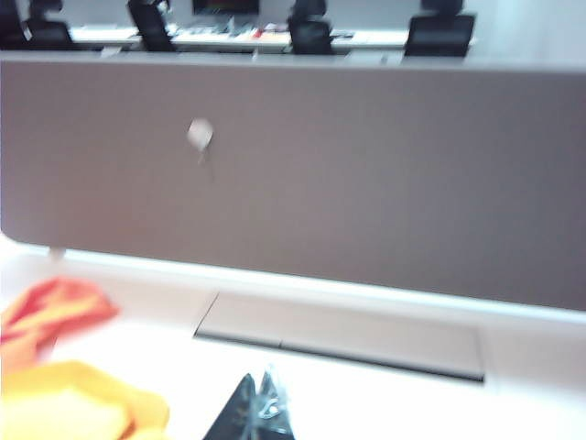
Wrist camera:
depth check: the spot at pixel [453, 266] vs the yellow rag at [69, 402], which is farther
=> the spot at pixel [453, 266]
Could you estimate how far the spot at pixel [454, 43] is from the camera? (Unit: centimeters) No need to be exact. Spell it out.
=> two hundred centimetres
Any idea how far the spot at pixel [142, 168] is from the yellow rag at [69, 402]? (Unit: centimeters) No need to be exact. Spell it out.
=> thirty-one centimetres
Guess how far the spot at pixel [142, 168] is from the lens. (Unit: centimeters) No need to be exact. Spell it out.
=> fifty-nine centimetres
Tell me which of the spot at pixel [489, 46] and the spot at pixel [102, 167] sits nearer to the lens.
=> the spot at pixel [102, 167]
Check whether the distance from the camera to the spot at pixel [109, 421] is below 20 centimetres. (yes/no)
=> no
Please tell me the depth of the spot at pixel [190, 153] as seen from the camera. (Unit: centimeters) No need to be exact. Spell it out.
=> fifty-six centimetres
